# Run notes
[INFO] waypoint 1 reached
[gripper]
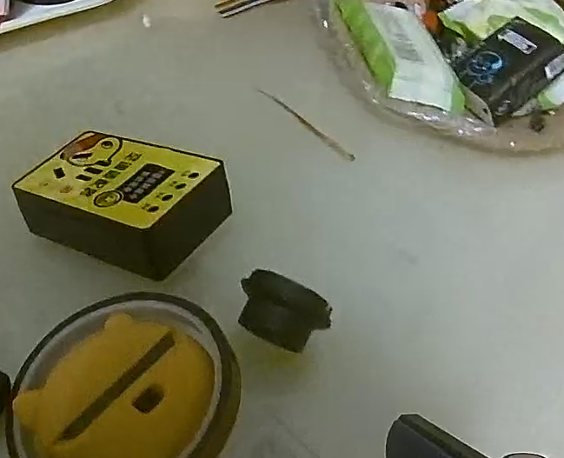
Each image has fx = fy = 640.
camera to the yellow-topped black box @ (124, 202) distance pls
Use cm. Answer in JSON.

{"estimate_cm": 25.9}

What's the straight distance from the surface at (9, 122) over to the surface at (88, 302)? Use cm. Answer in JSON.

{"estimate_cm": 13.8}

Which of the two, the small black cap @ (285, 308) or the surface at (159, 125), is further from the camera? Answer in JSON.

{"estimate": "surface at (159, 125)"}

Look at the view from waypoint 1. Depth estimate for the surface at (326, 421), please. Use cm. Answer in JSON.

{"estimate_cm": 26.0}

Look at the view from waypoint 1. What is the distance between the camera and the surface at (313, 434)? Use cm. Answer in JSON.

{"estimate_cm": 25.5}

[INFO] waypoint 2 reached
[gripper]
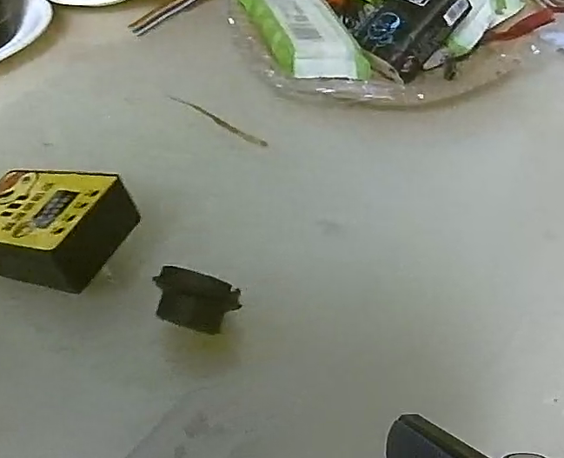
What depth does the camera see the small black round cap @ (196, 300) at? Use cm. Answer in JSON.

{"estimate_cm": 27.4}

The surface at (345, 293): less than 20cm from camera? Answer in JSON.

{"estimate": false}

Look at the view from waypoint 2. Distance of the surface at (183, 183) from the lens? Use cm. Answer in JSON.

{"estimate_cm": 36.5}

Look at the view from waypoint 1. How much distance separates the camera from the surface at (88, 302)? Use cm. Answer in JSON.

{"estimate_cm": 27.7}

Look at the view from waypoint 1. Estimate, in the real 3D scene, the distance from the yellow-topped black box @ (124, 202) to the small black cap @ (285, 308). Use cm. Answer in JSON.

{"estimate_cm": 7.7}

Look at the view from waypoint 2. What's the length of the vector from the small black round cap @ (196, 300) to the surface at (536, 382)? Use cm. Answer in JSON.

{"estimate_cm": 16.3}

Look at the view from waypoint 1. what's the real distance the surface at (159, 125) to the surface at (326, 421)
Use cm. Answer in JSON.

{"estimate_cm": 19.4}

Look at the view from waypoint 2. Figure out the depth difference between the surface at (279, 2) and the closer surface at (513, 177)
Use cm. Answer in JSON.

{"estimate_cm": 6.2}

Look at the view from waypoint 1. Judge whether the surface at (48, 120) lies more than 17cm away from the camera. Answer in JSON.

{"estimate": true}

